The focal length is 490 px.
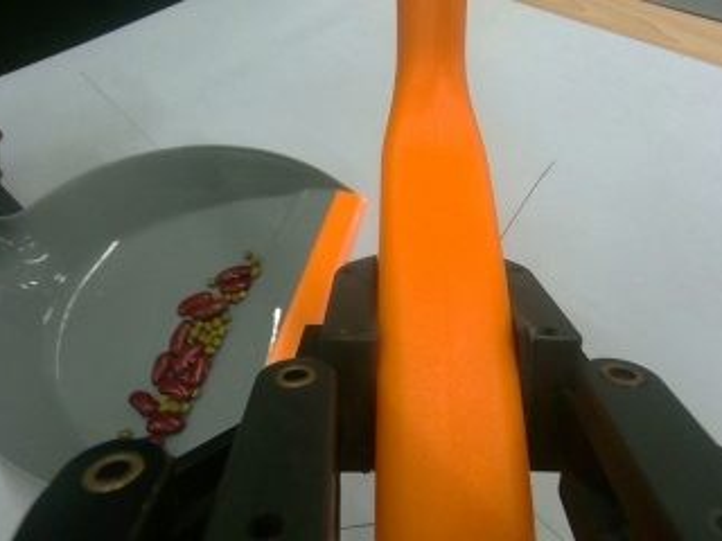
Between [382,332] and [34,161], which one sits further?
[34,161]

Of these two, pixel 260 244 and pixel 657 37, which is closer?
pixel 260 244

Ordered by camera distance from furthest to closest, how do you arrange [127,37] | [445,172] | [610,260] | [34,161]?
[127,37] → [34,161] → [610,260] → [445,172]

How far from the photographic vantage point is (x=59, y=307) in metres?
0.252

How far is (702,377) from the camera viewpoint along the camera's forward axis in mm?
187

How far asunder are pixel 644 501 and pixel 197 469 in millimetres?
54

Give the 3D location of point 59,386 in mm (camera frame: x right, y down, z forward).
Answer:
(-135, 53, 227)

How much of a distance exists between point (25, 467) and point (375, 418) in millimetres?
169

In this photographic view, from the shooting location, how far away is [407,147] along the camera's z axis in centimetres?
10.5

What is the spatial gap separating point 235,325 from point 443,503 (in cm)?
18.1

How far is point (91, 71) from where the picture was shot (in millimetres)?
398

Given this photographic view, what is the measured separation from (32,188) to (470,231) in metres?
0.326

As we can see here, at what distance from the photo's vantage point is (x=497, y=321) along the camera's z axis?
0.081m

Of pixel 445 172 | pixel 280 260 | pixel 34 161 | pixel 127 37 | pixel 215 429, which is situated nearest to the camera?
pixel 445 172

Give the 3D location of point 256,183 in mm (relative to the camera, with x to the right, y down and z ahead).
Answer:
(-61, -51, 293)

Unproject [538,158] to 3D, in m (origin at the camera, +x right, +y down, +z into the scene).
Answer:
(0.101, -0.064, 0.274)

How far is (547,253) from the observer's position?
234 mm

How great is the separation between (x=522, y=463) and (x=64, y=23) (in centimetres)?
52.7

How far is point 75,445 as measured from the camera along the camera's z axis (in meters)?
0.205

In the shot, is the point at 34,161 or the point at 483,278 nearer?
the point at 483,278

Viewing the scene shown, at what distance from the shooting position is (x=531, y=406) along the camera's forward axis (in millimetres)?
76

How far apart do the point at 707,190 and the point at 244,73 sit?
0.314 meters

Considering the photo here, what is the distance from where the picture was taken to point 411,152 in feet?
0.341
